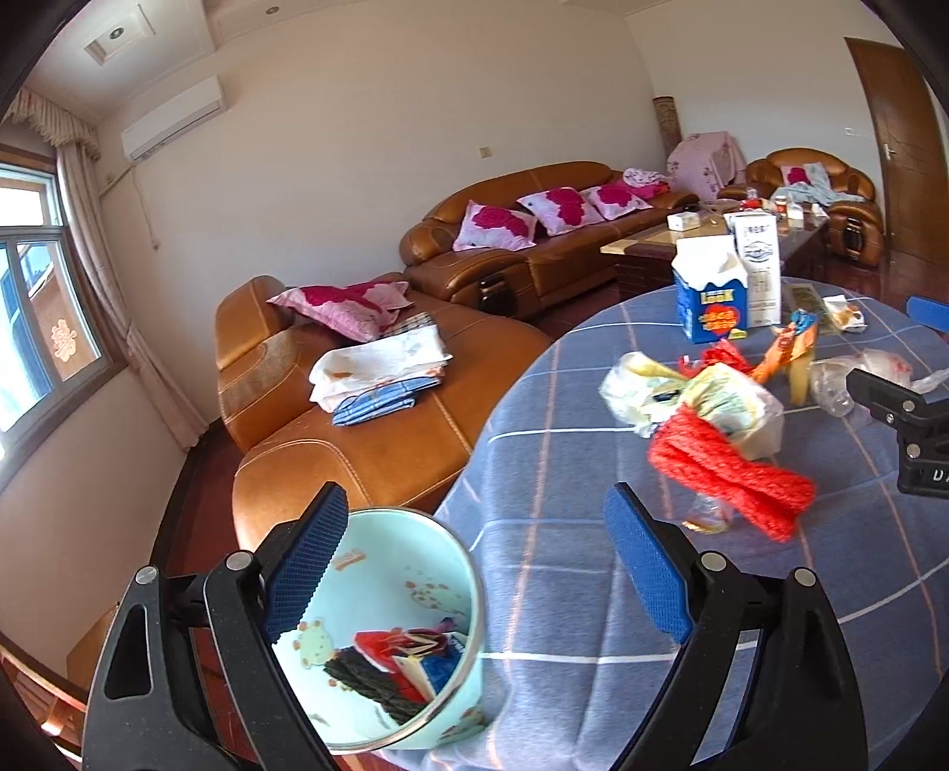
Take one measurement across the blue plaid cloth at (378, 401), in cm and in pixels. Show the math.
Physical span ≈ 28.3 cm
Edges: (332, 416), (438, 383)
Apparent span = √((438 - 332)² + (416 - 383)²) = 111 px
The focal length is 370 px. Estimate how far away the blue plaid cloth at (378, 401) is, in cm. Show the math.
Depth = focal length · physical span / apparent span = 370 · 28.3 / 111 = 94.3 cm
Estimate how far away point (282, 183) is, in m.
1.940
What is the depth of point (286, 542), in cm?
7.5
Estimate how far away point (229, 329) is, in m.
1.183
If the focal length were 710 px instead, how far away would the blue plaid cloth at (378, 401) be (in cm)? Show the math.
Depth = focal length · physical span / apparent span = 710 · 28.3 / 111 = 181.0 cm
